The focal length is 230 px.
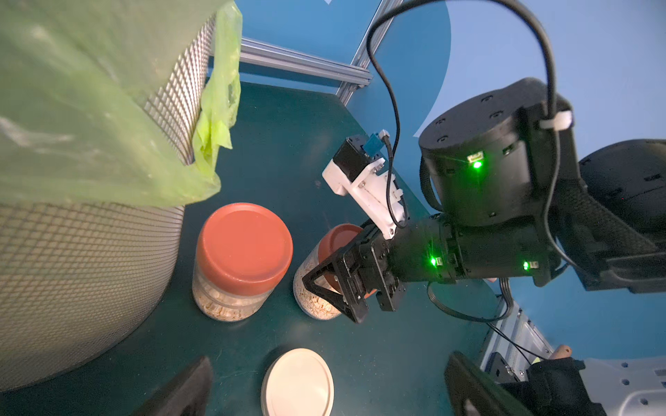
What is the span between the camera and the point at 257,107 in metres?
0.483

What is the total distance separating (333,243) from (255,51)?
17.02 inches

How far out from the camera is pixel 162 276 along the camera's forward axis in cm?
21.3

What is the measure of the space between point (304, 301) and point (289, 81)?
0.522m

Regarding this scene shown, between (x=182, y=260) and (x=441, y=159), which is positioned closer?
(x=441, y=159)

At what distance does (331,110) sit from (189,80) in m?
0.584

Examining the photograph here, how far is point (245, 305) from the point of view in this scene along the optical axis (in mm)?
217

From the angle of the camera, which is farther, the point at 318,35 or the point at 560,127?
the point at 318,35

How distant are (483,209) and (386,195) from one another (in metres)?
0.080

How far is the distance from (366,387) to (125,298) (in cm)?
27.5

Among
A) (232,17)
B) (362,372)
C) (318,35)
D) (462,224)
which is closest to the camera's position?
(232,17)

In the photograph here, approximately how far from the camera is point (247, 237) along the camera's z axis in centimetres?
20.2

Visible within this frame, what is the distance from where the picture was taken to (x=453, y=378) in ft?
0.281

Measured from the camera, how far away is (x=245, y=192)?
358 millimetres

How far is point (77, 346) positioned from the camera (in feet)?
0.539

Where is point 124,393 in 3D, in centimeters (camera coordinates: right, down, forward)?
(-17.3, 13.3, 19.6)

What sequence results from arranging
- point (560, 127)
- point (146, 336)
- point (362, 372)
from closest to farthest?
point (560, 127)
point (146, 336)
point (362, 372)

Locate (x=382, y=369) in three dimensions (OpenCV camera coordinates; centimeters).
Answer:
(7.4, 18.6, 32.2)

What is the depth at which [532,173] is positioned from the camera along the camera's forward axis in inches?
5.11

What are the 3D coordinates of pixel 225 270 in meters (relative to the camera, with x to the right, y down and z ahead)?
(-0.079, 0.033, 0.179)

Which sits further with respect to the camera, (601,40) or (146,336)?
(601,40)

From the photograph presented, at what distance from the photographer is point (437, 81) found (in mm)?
553

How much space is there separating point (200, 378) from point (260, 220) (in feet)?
0.483
